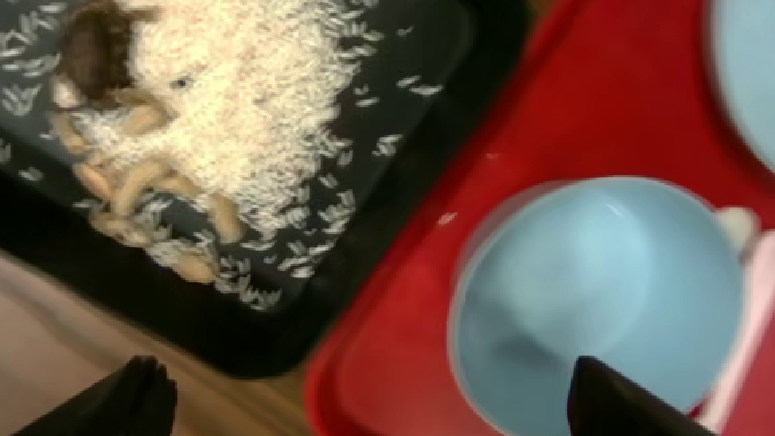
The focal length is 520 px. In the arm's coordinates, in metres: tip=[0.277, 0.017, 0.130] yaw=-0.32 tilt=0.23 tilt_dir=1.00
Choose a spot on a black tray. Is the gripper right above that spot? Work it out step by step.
Black tray: at (475, 27)
Where the gripper would land: (351, 205)
Gap right in the image: about 0.050 m
Gap up in the image: about 0.077 m
Image right, in the arm's axes = (cos(yaw), sin(yaw)) = (cos(-0.32), sin(-0.32)) = (0.949, -0.315)
Image up, in the arm's axes = (-sin(yaw), cos(yaw)) = (0.315, 0.949)
Move = gap right * image right + gap up * image up = 0.050 * (0.949, -0.315) + 0.077 * (0.315, 0.949) = (0.072, 0.057) m
New position = tip + move = (0.277, 0.017) + (0.072, 0.057) = (0.349, 0.074) m
Length of the move = sqrt(0.072^2 + 0.057^2) = 0.092 m
Lined up (within 0.02 m)? 0.092 >= 0.02, so no
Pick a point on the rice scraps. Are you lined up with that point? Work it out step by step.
Rice scraps: at (236, 66)
Where the gripper would land: (351, 205)
Gap right in the image: about -0.047 m
Gap up in the image: about 0.059 m
Image right, in the arm's axes = (cos(yaw), sin(yaw)) = (cos(-0.32), sin(-0.32)) = (0.949, -0.315)
Image up, in the arm's axes = (-sin(yaw), cos(yaw)) = (0.315, 0.949)
Move = gap right * image right + gap up * image up = -0.047 * (0.949, -0.315) + 0.059 * (0.315, 0.949) = (-0.026, 0.071) m
New position = tip + move = (0.277, 0.017) + (-0.026, 0.071) = (0.251, 0.088) m
Length of the move = sqrt((-0.026)^2 + 0.071^2) = 0.076 m
Lined up (within 0.02 m)? 0.076 >= 0.02, so no
